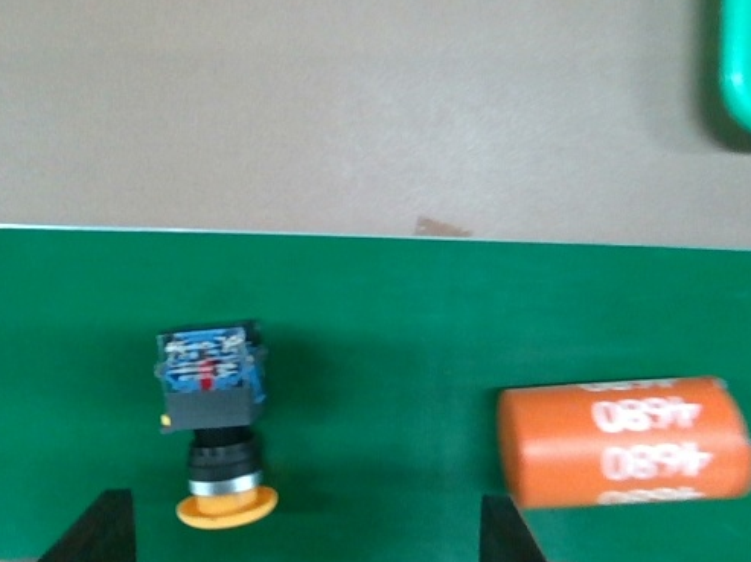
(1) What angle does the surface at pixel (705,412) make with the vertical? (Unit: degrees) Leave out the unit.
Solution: 48
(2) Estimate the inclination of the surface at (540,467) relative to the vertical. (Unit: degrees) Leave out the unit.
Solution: 89
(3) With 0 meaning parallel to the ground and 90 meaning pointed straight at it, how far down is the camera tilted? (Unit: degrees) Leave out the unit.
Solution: 86
